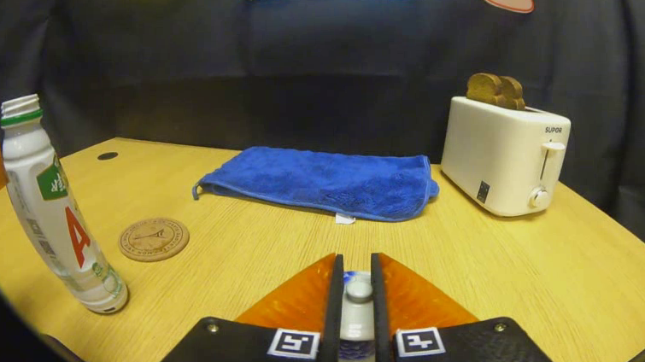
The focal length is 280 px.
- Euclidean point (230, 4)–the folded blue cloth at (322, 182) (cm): 46.5
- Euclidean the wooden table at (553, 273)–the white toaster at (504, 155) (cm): 18.3
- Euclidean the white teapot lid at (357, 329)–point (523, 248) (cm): 27.4
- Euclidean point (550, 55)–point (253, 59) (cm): 69.9
